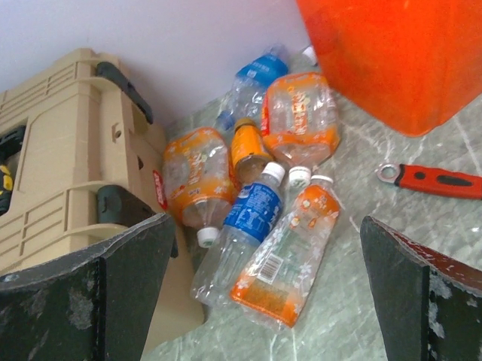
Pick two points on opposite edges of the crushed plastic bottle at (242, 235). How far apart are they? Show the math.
True size ≈ 20.9 cm
Endpoints: (205, 303), (280, 166)
Size in the image = √((280 − 205)² + (303 − 166)²) = 156 px
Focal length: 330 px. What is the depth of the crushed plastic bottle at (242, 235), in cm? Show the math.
Distance = focal length × true size / size in the image = 330 × 20.9 / 156 = 44.2 cm
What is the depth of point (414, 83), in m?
0.38
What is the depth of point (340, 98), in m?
0.56
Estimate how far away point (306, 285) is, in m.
0.40
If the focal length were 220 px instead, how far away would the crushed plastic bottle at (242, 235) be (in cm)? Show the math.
Distance = focal length × true size / size in the image = 220 × 20.9 / 156 = 29.5 cm
